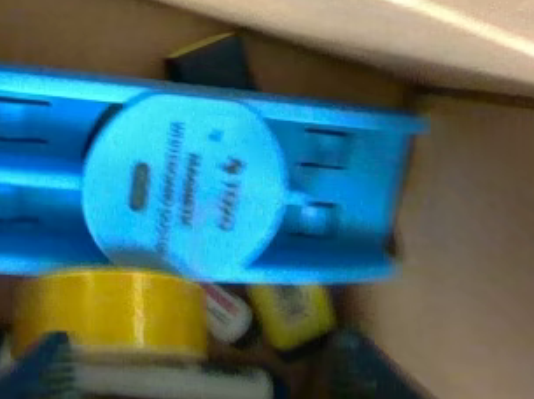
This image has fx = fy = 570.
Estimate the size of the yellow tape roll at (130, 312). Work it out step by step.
True size ≈ 5.1 cm
Edges: (15, 309), (204, 317)
Apparent size = √((204 - 15)² + (317 - 309)²) = 189 px
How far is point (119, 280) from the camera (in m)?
0.14
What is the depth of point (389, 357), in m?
0.18
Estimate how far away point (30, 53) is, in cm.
17.3
